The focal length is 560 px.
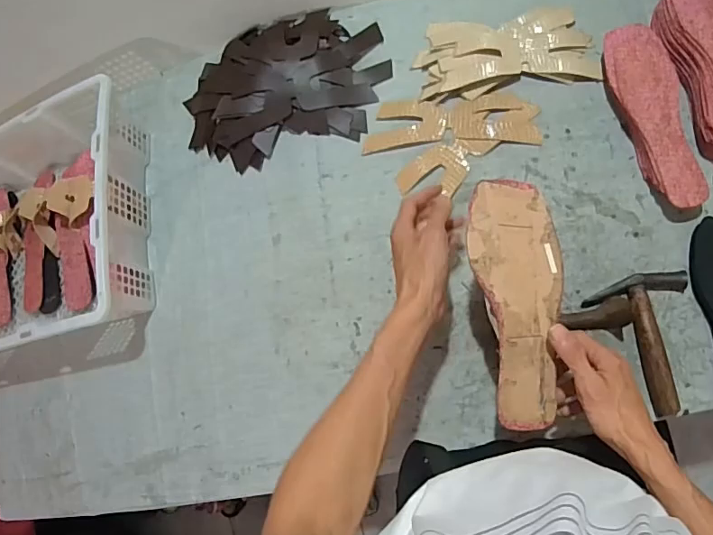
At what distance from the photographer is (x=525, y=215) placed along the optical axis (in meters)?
0.489

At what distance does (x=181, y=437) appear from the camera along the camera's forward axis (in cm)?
74.7

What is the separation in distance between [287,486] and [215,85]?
0.608m

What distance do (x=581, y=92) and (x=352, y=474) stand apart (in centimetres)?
57.8

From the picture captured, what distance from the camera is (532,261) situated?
49.2cm

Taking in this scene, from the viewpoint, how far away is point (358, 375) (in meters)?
0.475

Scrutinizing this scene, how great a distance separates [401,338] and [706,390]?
0.415 m

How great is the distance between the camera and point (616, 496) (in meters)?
0.374

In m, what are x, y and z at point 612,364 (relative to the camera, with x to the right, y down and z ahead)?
(0.233, 0.085, 0.463)

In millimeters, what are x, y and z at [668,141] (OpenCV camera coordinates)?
(379, -171, 604)

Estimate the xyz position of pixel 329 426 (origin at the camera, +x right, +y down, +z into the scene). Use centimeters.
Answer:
(-2.4, 13.0, 44.7)

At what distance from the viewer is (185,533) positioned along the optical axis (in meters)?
1.556

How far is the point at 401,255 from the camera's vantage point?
54.5 centimetres

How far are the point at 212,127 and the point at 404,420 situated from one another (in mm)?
495

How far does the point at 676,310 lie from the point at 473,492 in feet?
1.331

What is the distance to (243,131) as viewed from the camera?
0.774 m

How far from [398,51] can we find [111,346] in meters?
0.612

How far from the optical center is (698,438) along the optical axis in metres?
1.162
